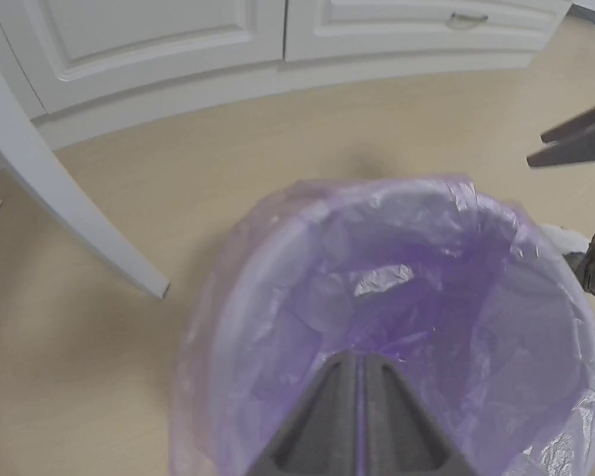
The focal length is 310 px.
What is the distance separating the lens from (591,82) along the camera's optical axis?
2.393 ft

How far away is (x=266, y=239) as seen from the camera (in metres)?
0.17

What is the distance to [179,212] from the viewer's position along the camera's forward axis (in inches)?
17.14

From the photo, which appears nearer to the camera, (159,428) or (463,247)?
(463,247)

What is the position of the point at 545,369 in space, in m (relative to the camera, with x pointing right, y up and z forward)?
(0.155, -0.093, 0.152)

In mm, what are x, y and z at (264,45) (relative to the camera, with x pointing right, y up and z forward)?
(-63, 305, 438)

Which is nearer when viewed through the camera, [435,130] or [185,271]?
[185,271]

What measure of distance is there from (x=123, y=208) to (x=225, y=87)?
258mm

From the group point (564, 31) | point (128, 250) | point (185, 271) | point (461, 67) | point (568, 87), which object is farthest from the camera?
point (564, 31)

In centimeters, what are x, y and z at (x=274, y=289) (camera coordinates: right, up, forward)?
(-1.3, -2.8, 16.6)

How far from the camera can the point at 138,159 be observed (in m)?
0.47

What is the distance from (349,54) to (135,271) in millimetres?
497

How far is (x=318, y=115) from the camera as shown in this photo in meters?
0.53

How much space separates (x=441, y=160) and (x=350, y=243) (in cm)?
40.5

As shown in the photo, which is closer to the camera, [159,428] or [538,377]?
[538,377]

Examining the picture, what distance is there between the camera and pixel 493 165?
19.73 inches

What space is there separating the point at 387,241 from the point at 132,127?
1.644 feet

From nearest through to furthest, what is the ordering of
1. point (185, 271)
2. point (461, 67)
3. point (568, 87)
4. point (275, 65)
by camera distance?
point (185, 271) < point (275, 65) < point (461, 67) < point (568, 87)

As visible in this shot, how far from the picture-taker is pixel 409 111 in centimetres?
55.0

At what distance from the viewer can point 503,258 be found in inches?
6.98

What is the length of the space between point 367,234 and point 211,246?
0.28 metres

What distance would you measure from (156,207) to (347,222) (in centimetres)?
35.1

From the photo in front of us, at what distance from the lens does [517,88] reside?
631 mm
